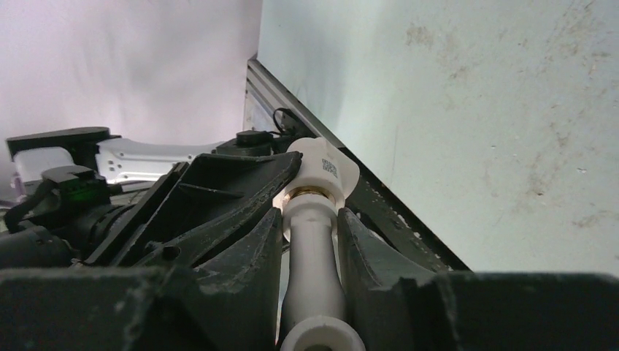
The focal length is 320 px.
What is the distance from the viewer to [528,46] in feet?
0.743

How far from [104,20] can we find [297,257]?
0.623 metres

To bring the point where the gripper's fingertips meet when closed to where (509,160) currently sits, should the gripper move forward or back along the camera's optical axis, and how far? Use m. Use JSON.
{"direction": "forward", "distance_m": 0.101}

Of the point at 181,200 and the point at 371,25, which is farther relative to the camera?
the point at 371,25

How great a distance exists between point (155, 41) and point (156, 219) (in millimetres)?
546

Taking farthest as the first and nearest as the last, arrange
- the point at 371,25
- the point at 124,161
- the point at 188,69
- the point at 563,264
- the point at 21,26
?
the point at 188,69
the point at 21,26
the point at 124,161
the point at 371,25
the point at 563,264

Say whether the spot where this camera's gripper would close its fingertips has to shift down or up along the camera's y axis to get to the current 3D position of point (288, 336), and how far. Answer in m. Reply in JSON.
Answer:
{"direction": "down", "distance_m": 0.023}

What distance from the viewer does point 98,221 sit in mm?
219

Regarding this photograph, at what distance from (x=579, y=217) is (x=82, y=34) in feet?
2.339

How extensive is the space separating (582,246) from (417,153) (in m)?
0.156

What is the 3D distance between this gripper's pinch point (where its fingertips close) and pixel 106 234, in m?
0.143

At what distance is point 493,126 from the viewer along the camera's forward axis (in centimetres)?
25.9

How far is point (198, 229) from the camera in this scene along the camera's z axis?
0.158 meters

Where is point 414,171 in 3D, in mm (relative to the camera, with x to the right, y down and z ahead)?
(111, -5, 339)

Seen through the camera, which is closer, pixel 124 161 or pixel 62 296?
pixel 62 296

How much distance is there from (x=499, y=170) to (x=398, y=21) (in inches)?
7.19

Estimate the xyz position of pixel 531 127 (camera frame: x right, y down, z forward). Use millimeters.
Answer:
(164, -36, 234)

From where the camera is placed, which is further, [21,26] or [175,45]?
[175,45]

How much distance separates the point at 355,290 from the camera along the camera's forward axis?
8.3cm

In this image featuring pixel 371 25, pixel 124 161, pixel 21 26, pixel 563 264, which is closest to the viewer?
pixel 563 264

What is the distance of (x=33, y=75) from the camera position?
53.5 cm

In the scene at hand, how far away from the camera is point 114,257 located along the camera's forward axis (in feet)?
0.532

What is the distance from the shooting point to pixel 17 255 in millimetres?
185

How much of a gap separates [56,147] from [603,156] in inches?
23.31

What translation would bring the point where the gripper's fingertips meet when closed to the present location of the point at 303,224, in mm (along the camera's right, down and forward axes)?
(-3, 2, -17)

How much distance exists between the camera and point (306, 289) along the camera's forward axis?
0.325 feet

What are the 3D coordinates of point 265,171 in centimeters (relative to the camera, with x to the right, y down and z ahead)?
(-2.5, -0.2, 17.0)
